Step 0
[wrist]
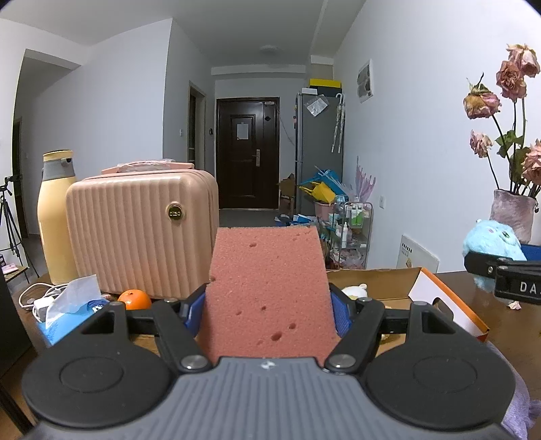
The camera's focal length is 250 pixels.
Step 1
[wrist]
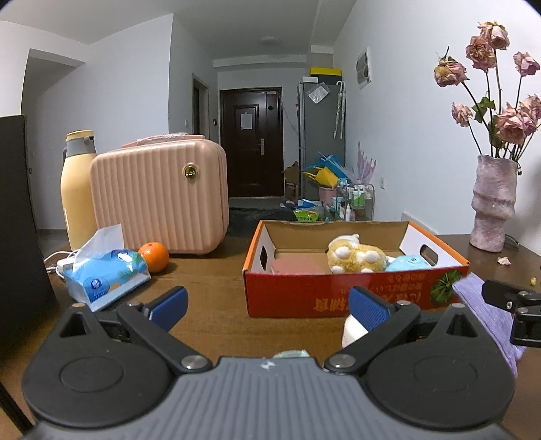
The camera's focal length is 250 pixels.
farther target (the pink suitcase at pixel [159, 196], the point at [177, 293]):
pink suitcase at pixel [159, 196]
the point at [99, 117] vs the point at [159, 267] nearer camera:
point at [159, 267]
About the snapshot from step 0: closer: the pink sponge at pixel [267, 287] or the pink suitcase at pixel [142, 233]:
pink sponge
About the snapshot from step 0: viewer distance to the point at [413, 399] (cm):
4
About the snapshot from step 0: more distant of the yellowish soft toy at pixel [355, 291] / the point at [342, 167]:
point at [342, 167]
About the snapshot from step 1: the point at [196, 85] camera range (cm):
337
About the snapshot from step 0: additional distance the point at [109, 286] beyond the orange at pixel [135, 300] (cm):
6
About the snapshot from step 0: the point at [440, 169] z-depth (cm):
101
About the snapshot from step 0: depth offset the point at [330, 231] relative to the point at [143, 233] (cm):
197
